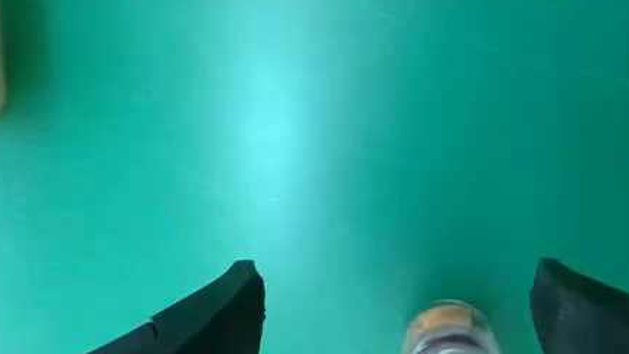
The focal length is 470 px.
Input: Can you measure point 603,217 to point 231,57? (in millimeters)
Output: About 202 mm.
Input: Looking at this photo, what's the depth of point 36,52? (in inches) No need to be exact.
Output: Roughly 10 in from the viewpoint.
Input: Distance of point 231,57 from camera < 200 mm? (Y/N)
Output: N
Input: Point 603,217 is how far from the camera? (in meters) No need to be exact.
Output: I'd estimate 0.22 m.
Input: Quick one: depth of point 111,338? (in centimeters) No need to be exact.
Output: It's about 27 cm away.
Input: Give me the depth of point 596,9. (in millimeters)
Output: It's about 211 mm away.
